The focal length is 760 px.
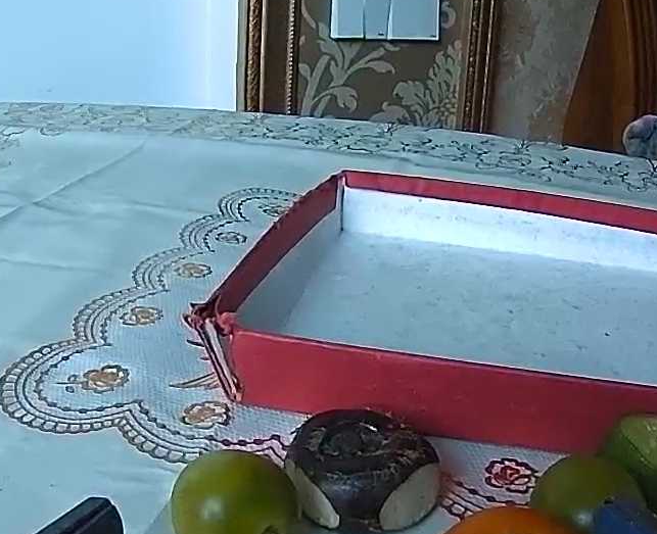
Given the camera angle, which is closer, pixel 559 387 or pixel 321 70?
pixel 559 387

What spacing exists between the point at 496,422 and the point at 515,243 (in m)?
0.18

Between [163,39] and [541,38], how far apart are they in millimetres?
661

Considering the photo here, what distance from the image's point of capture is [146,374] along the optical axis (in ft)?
0.93

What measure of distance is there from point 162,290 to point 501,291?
16.1 cm

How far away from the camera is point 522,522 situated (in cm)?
16.8

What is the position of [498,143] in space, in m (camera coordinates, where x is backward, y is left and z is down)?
(-0.666, -0.150, -0.112)

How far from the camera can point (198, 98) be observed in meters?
0.96

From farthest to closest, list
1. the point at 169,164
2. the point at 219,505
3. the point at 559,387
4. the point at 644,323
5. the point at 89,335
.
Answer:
the point at 169,164
the point at 644,323
the point at 89,335
the point at 559,387
the point at 219,505

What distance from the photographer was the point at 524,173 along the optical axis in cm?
57.1

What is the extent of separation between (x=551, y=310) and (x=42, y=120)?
53.9 cm

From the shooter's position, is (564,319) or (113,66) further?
(113,66)

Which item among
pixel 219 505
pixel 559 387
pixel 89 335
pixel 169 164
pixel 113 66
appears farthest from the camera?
pixel 113 66

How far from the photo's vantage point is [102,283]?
0.36 metres

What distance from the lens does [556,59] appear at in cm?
127.8

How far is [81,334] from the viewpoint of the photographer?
1.009ft

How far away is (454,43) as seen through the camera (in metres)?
1.10

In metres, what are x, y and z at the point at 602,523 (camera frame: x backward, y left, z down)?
(-0.128, -0.050, 0.047)

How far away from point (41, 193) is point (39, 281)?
145 millimetres

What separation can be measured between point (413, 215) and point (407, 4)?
2.323 ft

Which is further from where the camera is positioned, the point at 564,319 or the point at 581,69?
the point at 581,69

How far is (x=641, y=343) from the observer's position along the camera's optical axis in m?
0.32

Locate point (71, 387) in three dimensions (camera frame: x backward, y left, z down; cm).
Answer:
(-27.0, 9.6, 4.4)
